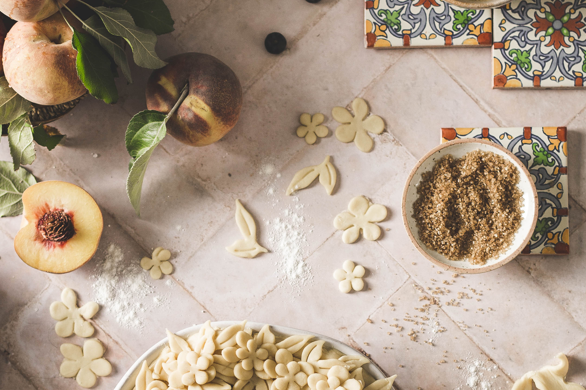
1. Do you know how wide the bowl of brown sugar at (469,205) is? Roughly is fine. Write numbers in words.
one hundred three millimetres
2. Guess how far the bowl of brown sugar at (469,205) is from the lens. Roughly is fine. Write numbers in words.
seven hundred thirty-eight millimetres
